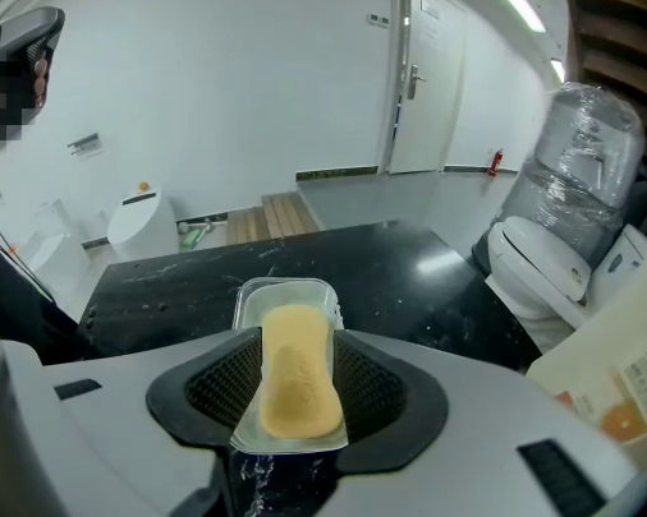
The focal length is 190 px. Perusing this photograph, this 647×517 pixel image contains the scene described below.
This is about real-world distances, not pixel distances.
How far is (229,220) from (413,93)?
2.156 meters

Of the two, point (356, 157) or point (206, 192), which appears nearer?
point (206, 192)

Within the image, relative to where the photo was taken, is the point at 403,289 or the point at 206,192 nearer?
the point at 403,289

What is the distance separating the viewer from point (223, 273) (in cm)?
20.6

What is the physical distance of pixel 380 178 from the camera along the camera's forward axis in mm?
1929

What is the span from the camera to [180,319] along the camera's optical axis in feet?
0.528

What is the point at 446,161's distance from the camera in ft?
7.128

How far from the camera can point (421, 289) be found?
0.218 m

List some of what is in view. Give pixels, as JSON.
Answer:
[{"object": "bottle", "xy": [636, 384]}]

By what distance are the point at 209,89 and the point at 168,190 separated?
0.934 m

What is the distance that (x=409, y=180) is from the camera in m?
1.949

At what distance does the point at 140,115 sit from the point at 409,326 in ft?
6.299

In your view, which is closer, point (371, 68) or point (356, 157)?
point (371, 68)

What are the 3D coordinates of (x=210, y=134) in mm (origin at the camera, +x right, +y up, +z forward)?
(-869, 965, 1162)

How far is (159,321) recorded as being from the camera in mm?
155

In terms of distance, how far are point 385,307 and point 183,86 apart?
5.767 feet

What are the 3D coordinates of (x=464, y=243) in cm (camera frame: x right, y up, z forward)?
(105.4, 9.1, 130.2)

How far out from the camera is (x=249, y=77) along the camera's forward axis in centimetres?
98.2
